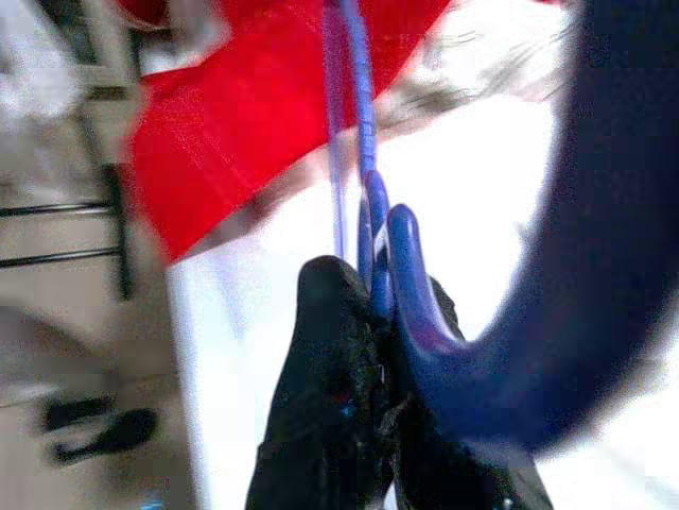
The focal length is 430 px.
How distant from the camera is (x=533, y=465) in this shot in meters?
0.060

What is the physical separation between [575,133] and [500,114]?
216 millimetres

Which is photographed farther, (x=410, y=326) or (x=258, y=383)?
(x=258, y=383)

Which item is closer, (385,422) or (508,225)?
(385,422)

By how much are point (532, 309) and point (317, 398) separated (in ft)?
0.109

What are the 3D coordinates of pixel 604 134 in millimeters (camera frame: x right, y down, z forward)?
(36, -16, 59)

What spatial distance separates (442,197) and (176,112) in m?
0.166

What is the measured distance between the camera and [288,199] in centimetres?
25.1

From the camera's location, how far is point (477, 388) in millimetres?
62

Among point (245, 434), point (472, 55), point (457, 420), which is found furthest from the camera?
point (472, 55)

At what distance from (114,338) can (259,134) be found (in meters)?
0.788

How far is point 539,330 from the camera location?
6.0 cm

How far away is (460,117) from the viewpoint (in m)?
0.257

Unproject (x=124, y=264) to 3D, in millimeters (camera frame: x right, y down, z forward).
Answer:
(-445, 27, 886)

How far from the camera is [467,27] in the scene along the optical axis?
334 mm

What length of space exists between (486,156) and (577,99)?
196mm

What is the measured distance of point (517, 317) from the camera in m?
0.062

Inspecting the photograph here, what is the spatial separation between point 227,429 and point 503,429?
6.99 inches

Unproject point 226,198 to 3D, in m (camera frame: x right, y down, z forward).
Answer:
(-0.063, -0.030, 0.241)

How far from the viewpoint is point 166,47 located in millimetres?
343

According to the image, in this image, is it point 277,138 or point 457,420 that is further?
point 277,138

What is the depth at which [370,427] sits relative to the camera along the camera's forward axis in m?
0.065

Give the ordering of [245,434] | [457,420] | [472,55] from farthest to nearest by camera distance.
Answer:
[472,55] > [245,434] > [457,420]
